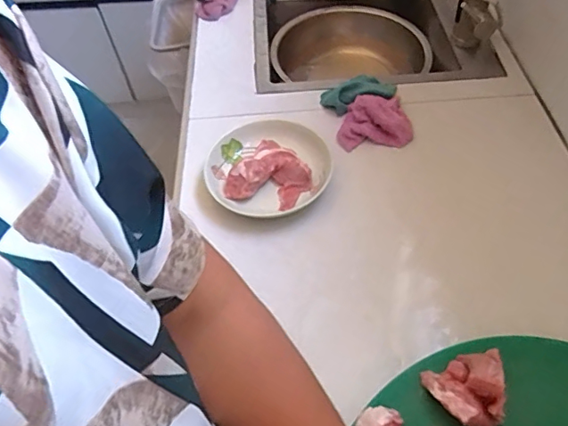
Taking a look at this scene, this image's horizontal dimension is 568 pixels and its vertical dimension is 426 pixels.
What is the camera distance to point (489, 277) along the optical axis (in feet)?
2.06

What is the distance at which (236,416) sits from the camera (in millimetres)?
346

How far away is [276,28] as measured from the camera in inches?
48.71

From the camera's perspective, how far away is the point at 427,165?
75.7 centimetres

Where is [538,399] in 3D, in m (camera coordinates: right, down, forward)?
(0.265, 0.194, 0.516)

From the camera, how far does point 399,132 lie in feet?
2.51

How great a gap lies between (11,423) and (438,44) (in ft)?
3.36

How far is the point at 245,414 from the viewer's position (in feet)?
1.13

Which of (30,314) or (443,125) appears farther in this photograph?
(443,125)

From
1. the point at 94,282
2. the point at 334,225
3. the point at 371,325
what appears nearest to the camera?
the point at 94,282

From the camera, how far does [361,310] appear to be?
636 mm

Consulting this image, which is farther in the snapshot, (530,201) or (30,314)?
(530,201)

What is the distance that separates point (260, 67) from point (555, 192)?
542 mm

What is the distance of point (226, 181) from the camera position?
29.15 inches

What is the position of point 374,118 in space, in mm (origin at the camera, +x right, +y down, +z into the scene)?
(145, -150, 772)

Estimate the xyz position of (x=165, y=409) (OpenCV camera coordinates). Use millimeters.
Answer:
(-58, 97, 273)

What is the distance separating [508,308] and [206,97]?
57.7 cm

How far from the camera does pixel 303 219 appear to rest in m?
0.70

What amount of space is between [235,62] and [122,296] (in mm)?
738

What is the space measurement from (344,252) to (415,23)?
0.67m

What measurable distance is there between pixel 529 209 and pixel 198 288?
533 millimetres

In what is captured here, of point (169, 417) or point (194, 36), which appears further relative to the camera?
point (194, 36)

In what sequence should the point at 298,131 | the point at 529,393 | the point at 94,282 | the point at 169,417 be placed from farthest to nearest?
the point at 298,131 → the point at 529,393 → the point at 169,417 → the point at 94,282
